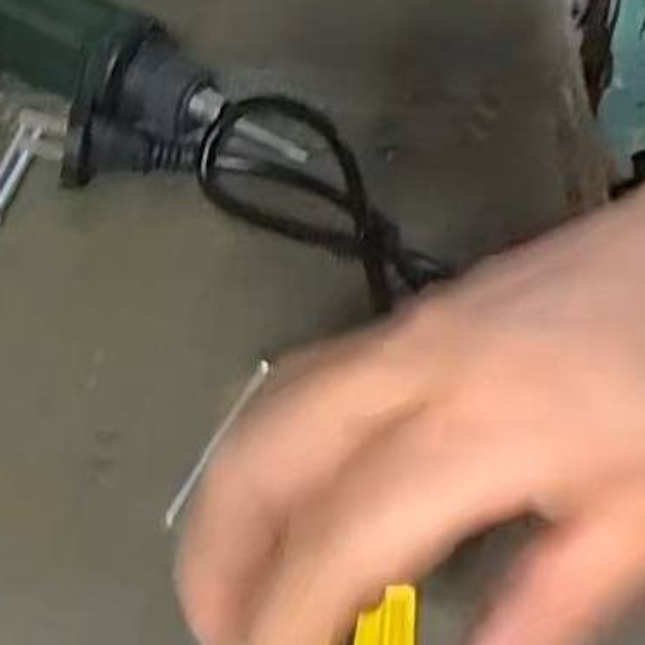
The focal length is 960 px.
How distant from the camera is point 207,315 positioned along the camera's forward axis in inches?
12.42

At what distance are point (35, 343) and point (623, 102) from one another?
1.384 m

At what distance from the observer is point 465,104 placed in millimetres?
379

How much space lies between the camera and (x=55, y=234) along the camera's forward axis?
12.95 inches

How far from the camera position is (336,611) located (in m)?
0.176

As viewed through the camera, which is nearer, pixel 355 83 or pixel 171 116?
pixel 171 116

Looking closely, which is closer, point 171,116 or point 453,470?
point 453,470

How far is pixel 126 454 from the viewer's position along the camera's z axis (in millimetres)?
288

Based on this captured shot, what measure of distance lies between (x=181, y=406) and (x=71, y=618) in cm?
6.8

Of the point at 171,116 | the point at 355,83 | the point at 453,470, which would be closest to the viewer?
the point at 453,470

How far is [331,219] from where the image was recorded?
340mm

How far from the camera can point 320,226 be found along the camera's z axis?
34.1 cm

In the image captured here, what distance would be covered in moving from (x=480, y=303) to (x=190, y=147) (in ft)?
0.638

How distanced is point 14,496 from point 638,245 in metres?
0.187

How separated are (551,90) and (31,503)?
0.260 metres

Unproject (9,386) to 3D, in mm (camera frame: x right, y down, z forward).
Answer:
(-98, 19, 299)

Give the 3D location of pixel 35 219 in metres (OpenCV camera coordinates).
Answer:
(-0.101, -0.037, 0.331)

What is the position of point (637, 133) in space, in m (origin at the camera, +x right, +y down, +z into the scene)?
(0.503, -0.305, 1.529)

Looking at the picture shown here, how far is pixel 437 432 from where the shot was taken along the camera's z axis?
0.171 meters

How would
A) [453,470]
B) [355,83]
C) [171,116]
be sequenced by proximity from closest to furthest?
[453,470] → [171,116] → [355,83]

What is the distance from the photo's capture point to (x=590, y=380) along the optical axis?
0.171 m

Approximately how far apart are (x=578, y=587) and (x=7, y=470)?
17.4 cm
